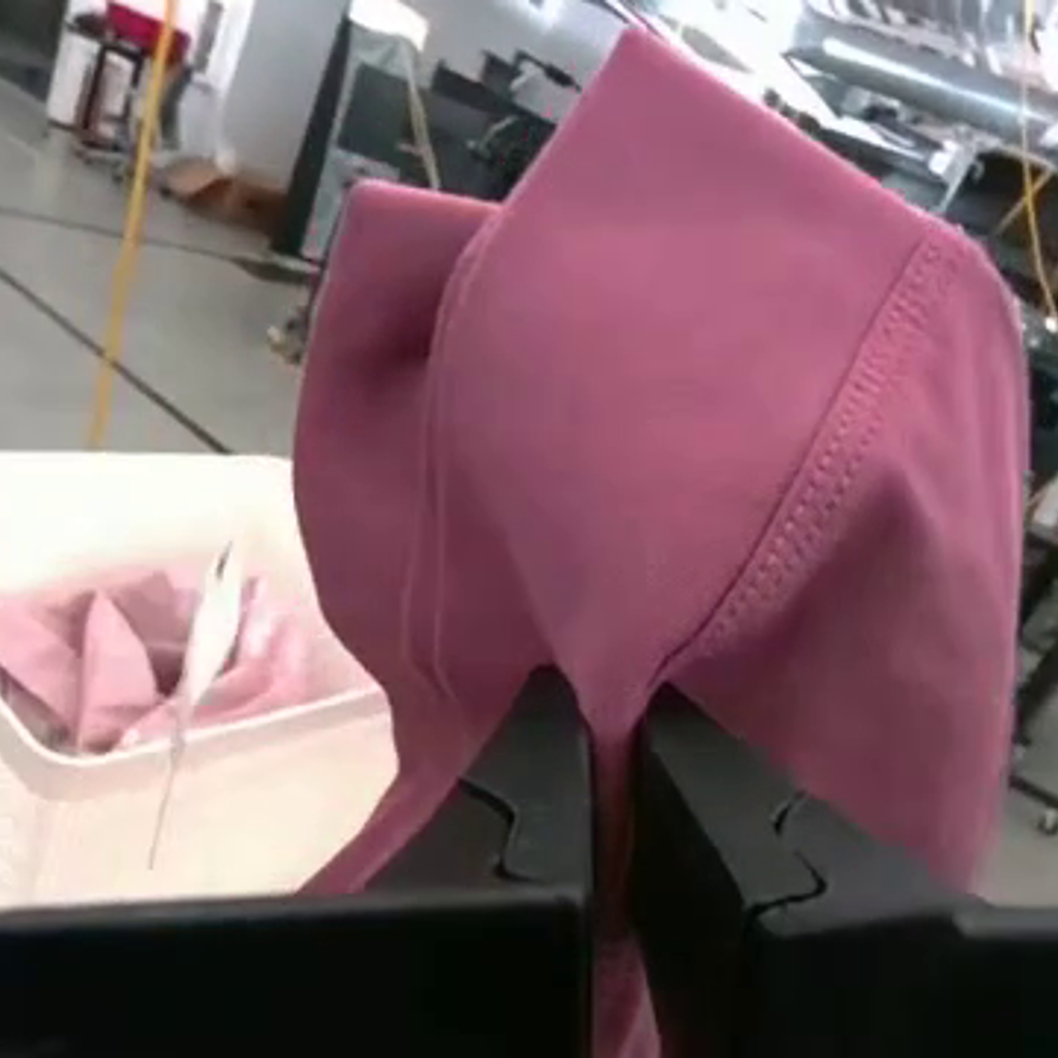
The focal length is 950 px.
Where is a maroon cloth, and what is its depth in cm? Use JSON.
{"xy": [577, 674], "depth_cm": 10.2}
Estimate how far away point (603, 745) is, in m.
0.090
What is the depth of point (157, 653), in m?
0.717
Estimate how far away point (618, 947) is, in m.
0.095
